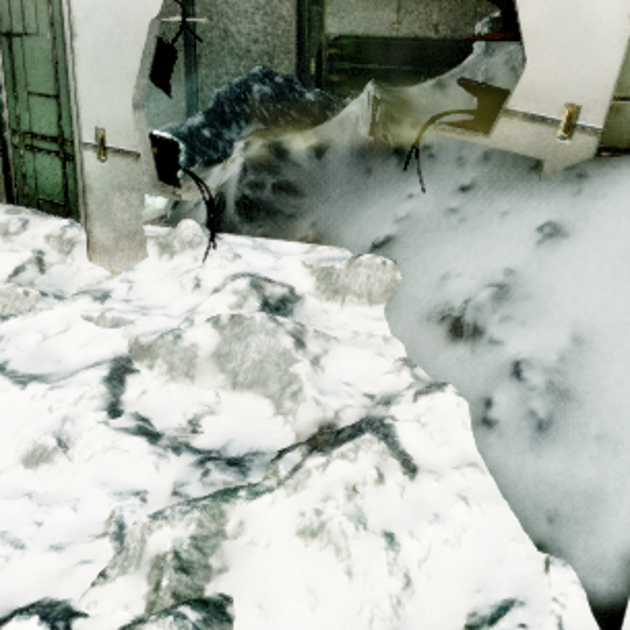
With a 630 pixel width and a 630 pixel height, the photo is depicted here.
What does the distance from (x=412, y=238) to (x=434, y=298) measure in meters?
0.88

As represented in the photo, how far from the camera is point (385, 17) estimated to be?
8.37m

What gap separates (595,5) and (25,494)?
4455 mm

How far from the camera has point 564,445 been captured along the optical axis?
3.18 meters

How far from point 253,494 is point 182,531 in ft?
1.19

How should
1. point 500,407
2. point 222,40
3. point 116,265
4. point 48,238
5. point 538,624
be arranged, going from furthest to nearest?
point 222,40 > point 48,238 > point 116,265 > point 500,407 > point 538,624

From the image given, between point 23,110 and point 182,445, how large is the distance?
4.09 metres

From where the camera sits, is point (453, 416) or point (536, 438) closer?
point (536, 438)

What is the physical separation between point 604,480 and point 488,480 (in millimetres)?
539

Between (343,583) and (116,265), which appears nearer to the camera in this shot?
(343,583)

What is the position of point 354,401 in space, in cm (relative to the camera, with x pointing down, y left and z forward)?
(47, -24, 386)

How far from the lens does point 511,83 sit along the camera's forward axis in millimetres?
5418

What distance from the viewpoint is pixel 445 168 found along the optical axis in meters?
5.50

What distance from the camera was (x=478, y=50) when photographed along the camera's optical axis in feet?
20.3

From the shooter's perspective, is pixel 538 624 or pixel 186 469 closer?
pixel 538 624

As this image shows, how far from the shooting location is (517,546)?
9.60 feet

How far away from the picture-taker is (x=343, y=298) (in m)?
4.88

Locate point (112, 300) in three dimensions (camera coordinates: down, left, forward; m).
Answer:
(-0.14, 1.42, 4.97)

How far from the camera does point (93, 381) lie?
4.00 meters

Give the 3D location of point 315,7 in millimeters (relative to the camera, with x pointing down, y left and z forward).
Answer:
(-4261, -5, 8663)

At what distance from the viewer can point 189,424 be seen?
3.87 metres

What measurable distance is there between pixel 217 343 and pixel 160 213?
3784 mm

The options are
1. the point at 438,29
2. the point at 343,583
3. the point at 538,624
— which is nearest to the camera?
the point at 538,624
